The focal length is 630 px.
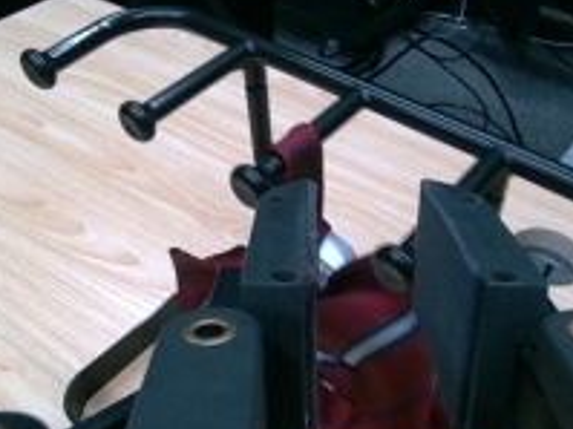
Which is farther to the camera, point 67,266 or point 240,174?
point 67,266

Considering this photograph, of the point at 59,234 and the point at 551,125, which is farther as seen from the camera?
the point at 551,125

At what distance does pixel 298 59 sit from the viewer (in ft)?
0.649

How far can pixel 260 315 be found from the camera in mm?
76

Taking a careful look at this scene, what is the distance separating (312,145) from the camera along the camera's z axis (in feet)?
0.555

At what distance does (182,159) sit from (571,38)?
1.695 m

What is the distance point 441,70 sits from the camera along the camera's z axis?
67.71 inches

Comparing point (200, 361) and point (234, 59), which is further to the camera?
point (234, 59)

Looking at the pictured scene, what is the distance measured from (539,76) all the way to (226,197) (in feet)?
4.966

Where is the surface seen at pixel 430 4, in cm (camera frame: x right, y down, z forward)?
(43.3, -63.0, 185.1)

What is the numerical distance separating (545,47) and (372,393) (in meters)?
1.863

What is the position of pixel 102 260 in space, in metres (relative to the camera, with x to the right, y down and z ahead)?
(-0.113, 0.028, 0.393)

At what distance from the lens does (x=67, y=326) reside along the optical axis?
35.7 cm

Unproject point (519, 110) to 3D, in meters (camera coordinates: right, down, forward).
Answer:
(0.602, -0.267, 1.582)

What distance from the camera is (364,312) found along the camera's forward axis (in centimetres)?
16.7

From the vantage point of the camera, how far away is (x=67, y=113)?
0.508 meters

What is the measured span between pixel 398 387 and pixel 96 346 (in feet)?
0.722

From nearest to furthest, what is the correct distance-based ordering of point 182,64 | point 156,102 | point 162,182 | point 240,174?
point 240,174
point 156,102
point 162,182
point 182,64

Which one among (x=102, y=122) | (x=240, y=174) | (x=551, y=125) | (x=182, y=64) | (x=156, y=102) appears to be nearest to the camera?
(x=240, y=174)

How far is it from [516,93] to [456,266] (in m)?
1.696

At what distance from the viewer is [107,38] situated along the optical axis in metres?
0.217

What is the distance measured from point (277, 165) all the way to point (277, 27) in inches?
65.05

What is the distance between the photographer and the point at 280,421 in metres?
0.080
